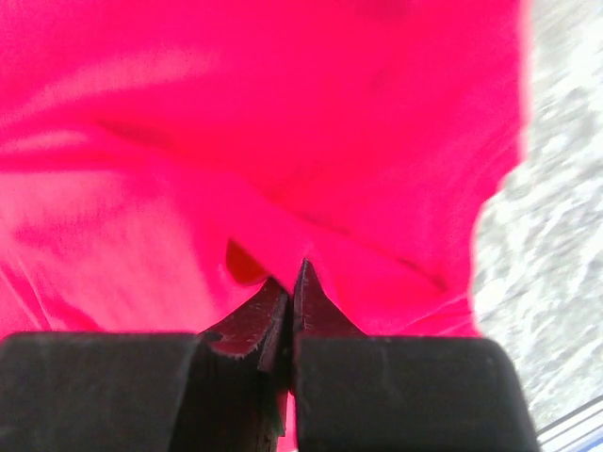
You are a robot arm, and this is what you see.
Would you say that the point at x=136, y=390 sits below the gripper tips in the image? Yes.
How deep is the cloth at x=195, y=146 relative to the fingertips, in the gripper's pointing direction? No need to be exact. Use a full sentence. Measured along the approach axis, the fingertips are short of the cloth at x=195, y=146 by 5 centimeters.
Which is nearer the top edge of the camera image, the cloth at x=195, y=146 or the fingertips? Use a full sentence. The cloth at x=195, y=146 is closer to the top edge than the fingertips.
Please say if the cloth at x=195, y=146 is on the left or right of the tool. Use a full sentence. The cloth at x=195, y=146 lies to the gripper's left.
